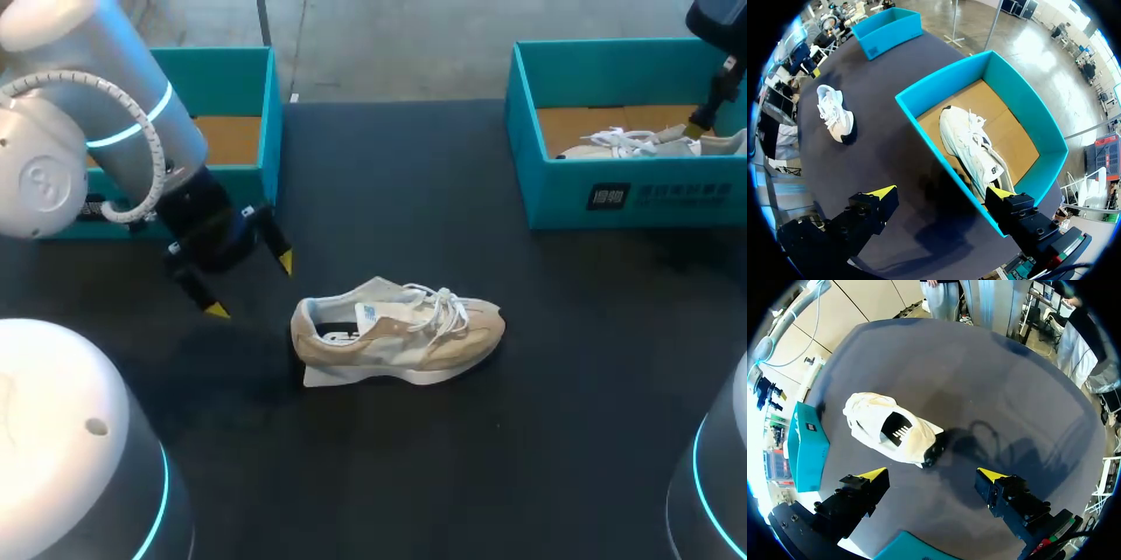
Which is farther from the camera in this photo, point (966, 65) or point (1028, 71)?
point (1028, 71)

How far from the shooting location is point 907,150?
34.3 centimetres

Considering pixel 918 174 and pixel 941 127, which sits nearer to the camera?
pixel 941 127

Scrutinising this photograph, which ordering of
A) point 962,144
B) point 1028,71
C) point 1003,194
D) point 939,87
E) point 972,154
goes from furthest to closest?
point 1028,71 > point 939,87 > point 962,144 > point 972,154 > point 1003,194

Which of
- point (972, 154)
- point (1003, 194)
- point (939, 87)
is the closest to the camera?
point (1003, 194)

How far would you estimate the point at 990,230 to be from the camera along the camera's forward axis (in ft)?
0.993

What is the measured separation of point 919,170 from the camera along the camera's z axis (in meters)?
0.334

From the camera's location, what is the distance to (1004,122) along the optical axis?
14.17 inches

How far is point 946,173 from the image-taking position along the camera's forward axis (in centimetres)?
33.4

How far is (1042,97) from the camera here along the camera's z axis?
1.339 m

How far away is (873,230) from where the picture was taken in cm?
5.5

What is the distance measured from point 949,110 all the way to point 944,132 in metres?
0.059

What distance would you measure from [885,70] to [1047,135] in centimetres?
62.4

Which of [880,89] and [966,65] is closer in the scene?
[966,65]

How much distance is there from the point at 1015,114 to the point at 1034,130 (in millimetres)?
83

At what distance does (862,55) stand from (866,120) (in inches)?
16.82

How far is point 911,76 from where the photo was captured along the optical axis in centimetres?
38.9

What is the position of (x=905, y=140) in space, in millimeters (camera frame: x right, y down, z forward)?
(-106, -8, 348)

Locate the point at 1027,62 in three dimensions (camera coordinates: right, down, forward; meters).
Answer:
(1.531, -1.469, 1.448)

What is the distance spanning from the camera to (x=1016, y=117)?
35.7cm

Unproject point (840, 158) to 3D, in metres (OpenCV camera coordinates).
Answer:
(-0.369, 0.054, 0.330)

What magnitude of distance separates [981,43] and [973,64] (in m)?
1.892

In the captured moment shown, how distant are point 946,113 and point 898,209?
0.308 metres
